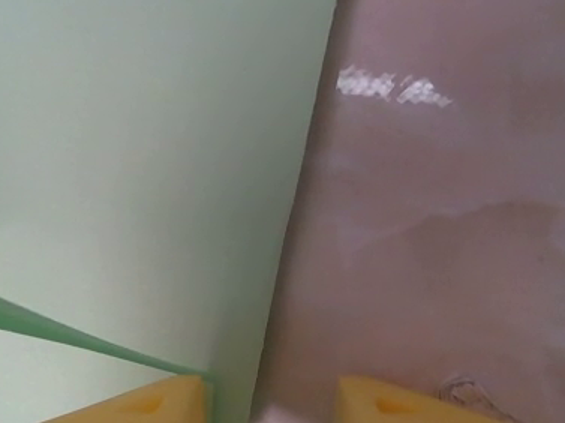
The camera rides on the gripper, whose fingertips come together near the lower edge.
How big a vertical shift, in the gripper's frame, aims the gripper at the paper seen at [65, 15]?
Approximately 54 millimeters up.
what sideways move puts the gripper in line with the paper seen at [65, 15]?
I'd say 34 millimeters to the left.
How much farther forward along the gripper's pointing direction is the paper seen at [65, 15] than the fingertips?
About 32 millimeters, forward only.
